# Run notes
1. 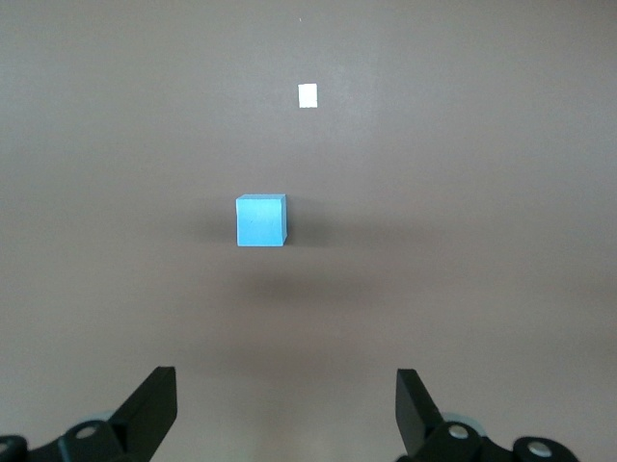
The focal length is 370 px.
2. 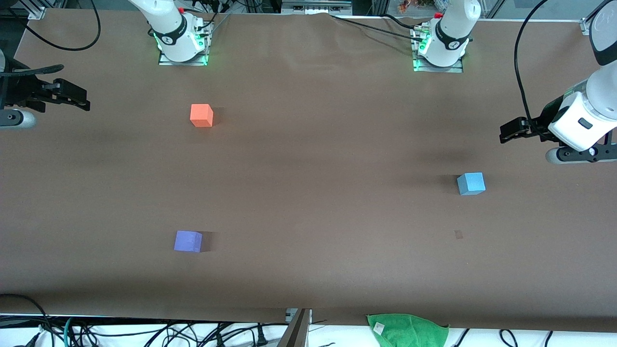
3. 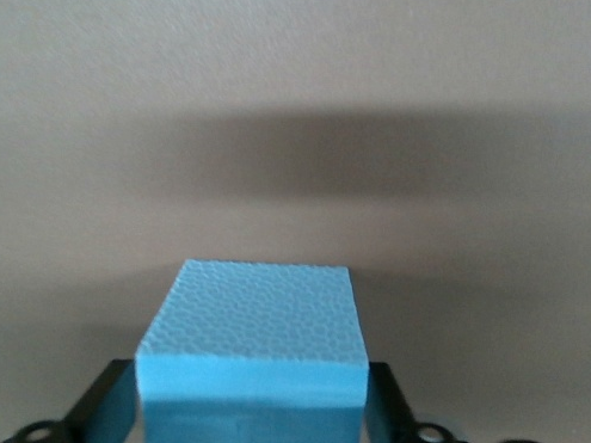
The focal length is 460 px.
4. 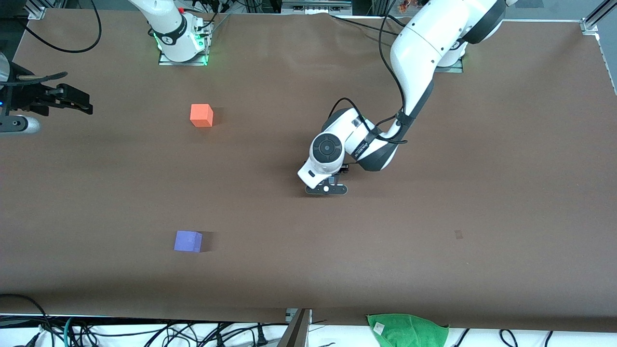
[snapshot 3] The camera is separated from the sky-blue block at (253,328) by 12.8 centimetres.
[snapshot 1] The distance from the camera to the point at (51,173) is 53.1 centimetres.
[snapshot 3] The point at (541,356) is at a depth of 18.8 centimetres.
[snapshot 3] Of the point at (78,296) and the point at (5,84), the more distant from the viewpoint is the point at (78,296).
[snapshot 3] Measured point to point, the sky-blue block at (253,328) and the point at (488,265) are 9.6 centimetres apart.
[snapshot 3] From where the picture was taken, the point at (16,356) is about 19.0 centimetres away.
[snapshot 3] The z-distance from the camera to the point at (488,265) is 17.4 centimetres.
